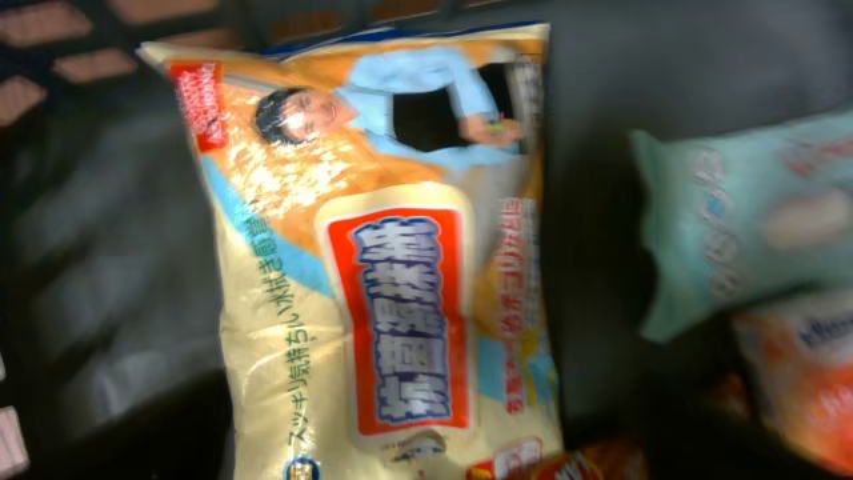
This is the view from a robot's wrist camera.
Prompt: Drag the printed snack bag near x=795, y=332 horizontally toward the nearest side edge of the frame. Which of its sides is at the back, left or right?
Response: left

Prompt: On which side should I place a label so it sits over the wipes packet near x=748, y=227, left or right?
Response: right

